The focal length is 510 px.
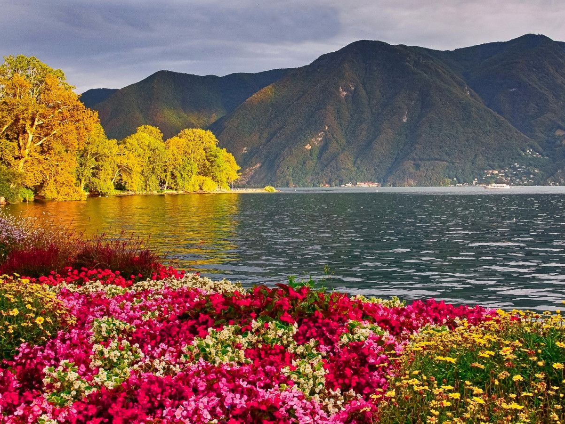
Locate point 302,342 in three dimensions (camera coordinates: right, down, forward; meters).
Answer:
(0.30, 1.90, 7.44)

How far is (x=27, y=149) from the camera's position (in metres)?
68.2

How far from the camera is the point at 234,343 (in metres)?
7.08

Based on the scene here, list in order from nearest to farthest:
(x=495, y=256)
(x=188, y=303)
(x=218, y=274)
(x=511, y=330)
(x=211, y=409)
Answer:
(x=211, y=409), (x=511, y=330), (x=188, y=303), (x=218, y=274), (x=495, y=256)

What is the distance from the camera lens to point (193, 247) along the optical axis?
2688 cm

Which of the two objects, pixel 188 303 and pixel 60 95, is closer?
pixel 188 303

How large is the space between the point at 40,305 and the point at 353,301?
5.13 metres

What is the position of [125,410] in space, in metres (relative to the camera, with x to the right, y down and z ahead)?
(-1.55, 1.95, 5.01)

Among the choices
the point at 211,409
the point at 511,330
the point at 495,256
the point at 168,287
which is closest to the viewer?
the point at 211,409

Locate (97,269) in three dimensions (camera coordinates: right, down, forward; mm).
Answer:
(-5092, 1574, 13992)

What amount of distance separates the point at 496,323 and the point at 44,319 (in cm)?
658

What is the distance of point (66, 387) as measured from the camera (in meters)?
5.68

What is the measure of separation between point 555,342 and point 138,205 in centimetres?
6307

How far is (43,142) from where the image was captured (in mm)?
72375

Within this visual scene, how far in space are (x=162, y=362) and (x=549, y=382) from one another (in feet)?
14.9

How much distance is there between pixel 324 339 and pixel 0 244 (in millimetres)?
12485

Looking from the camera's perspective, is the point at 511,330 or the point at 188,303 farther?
the point at 188,303

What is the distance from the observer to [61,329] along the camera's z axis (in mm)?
7645

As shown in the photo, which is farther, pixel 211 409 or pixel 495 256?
pixel 495 256

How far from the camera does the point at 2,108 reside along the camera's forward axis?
213 feet

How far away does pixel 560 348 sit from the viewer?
19.8ft

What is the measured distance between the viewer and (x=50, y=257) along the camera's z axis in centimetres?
1407

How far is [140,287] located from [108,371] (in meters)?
5.48
